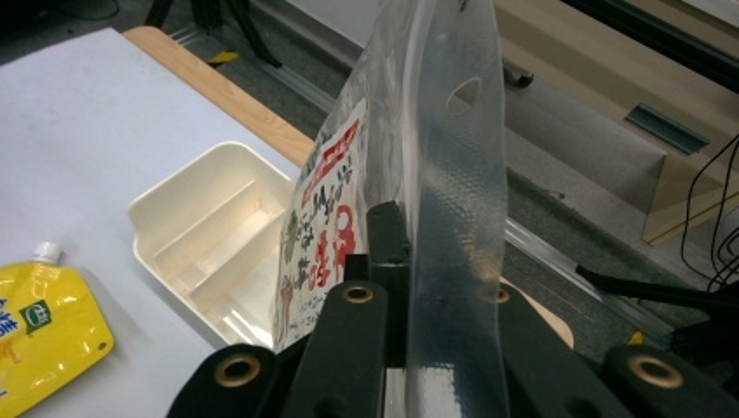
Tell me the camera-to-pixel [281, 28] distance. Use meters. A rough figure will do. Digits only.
1.6

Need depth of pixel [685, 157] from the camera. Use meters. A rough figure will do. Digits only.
1.1

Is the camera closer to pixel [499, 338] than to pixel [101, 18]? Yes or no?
Yes

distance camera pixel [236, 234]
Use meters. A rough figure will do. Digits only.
0.4

